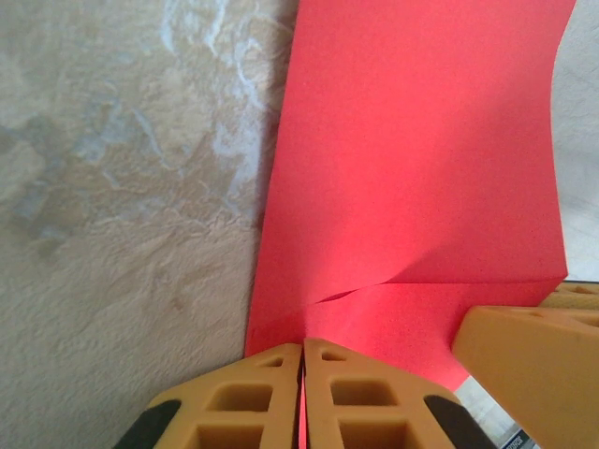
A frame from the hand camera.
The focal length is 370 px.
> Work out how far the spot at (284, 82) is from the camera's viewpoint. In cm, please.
Close to 6.0 centimetres.
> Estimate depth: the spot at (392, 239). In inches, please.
Around 3.6 inches.
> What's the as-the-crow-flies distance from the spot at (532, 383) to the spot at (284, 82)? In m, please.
Roughly 0.089 metres in a straight line.
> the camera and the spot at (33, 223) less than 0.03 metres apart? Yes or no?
No
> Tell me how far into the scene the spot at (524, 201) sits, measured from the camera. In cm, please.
About 11.4 centimetres from the camera.
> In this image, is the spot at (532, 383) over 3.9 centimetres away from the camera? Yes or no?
Yes
